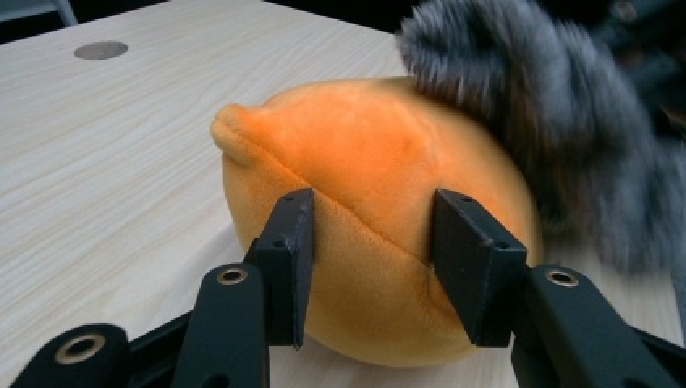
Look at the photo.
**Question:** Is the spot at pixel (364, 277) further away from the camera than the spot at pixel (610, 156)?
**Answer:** No.

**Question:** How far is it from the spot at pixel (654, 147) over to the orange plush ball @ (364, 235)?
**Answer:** 10.0 cm.

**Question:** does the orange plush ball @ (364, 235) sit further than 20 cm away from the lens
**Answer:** No.

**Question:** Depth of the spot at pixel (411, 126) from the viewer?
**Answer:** 9.8 cm.

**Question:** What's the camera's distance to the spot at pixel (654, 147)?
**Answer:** 11.3 cm.

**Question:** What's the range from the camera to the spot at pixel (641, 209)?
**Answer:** 11.3 cm.

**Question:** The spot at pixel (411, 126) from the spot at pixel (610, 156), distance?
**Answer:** 7.0 cm.

